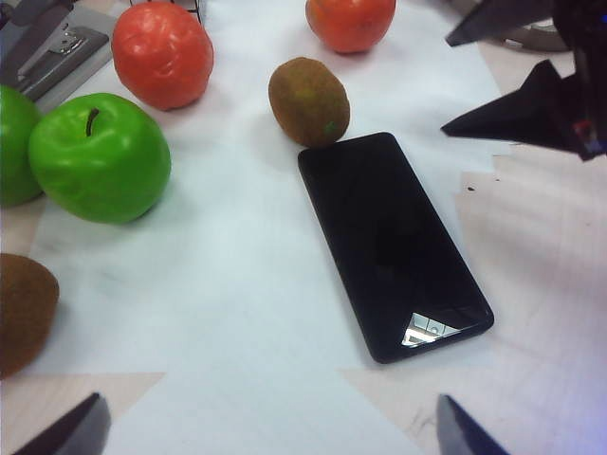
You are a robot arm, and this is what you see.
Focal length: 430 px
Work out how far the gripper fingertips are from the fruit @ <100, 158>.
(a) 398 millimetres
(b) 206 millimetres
(b) 206 millimetres
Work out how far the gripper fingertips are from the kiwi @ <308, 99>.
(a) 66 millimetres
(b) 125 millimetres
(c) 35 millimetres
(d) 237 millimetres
(d) 237 millimetres
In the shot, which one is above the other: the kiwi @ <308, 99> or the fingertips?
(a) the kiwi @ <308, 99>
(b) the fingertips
(a) the kiwi @ <308, 99>
